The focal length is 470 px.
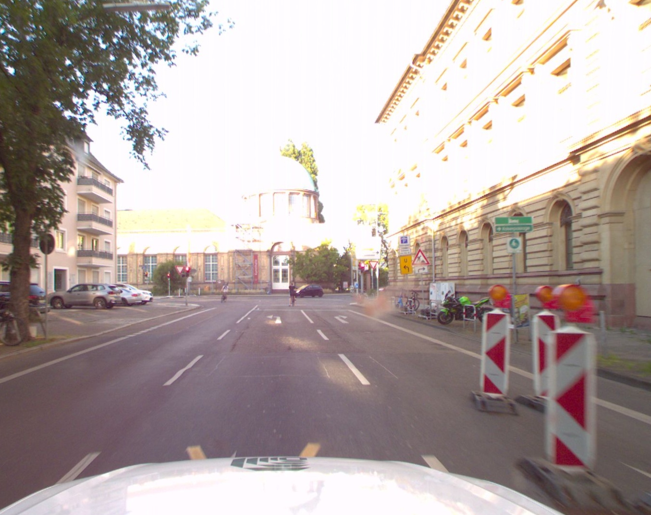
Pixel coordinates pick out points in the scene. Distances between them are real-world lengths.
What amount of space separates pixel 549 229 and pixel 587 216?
276cm

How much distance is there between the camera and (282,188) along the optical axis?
74.0 m

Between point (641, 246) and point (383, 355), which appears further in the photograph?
point (641, 246)

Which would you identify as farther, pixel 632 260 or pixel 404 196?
pixel 404 196

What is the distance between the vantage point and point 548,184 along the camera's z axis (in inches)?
745

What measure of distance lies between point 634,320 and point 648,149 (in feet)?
15.7

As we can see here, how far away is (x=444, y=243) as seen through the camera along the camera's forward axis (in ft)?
101

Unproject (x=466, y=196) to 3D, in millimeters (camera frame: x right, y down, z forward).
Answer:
(7351, -3216, 26803)

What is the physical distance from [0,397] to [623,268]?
16.2m

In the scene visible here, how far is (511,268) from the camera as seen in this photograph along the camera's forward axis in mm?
21851

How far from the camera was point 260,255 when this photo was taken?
71438 millimetres

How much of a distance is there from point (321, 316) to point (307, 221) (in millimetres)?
52929

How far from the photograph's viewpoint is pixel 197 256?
2817 inches

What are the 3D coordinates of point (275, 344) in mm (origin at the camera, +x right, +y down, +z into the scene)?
(-1381, 2228, 11893)

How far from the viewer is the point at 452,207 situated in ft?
91.1

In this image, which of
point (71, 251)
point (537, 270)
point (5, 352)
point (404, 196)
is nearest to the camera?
point (5, 352)

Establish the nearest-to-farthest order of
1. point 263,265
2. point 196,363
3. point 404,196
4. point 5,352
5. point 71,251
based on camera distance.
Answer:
point 196,363 → point 5,352 → point 71,251 → point 404,196 → point 263,265

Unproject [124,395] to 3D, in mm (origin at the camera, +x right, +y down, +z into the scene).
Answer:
(-2937, 1967, 6319)

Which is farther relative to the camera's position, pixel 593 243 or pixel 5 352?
pixel 593 243

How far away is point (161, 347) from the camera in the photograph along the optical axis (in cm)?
1142

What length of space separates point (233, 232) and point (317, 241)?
13.0 metres

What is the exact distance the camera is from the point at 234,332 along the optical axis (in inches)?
600

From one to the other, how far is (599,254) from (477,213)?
9.91 metres
